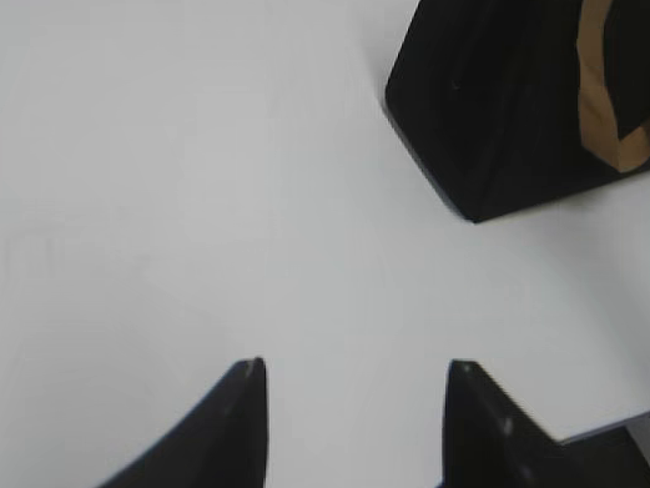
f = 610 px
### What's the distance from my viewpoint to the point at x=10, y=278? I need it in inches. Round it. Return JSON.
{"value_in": 15}

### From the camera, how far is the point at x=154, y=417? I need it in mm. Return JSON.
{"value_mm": 344}

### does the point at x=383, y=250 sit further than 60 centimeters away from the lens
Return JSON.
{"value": false}

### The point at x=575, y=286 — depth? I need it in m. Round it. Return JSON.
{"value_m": 0.43}

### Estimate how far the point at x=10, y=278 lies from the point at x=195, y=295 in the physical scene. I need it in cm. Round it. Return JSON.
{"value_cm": 11}

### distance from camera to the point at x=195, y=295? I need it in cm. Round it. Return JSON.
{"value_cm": 39}

